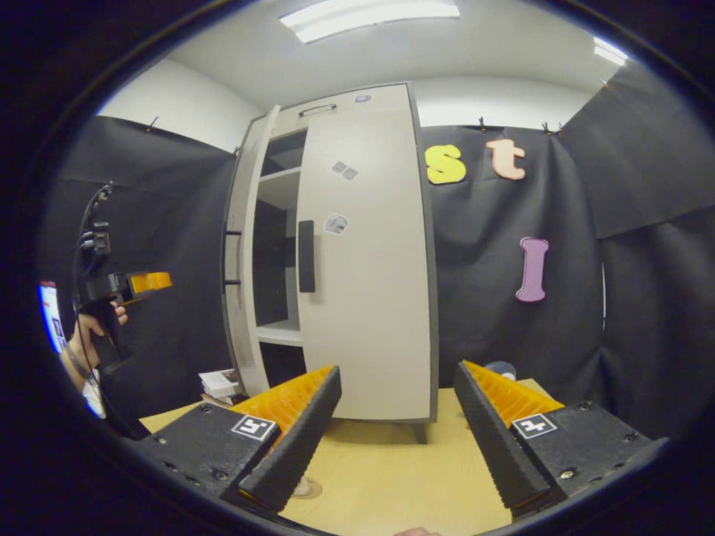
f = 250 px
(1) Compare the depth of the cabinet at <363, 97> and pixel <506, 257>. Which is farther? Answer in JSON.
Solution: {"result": "pixel <506, 257>"}
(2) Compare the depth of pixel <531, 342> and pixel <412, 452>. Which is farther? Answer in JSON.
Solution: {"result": "pixel <531, 342>"}
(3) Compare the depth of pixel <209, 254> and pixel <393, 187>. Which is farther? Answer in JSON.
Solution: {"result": "pixel <209, 254>"}
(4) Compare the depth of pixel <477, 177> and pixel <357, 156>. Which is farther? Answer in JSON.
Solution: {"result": "pixel <477, 177>"}
